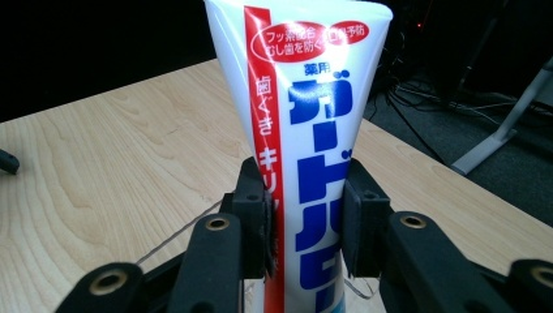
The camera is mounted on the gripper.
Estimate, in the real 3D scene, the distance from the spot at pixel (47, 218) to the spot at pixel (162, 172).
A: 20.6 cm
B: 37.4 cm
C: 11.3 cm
C

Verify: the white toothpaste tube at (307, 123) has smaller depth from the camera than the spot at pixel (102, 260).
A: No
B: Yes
B

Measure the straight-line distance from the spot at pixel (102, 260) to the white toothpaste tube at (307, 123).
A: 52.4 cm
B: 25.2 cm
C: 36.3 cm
B

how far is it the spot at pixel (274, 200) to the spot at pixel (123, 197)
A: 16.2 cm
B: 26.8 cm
B

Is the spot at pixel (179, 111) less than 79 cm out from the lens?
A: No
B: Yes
B

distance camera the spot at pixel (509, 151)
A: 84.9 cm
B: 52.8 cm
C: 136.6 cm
C

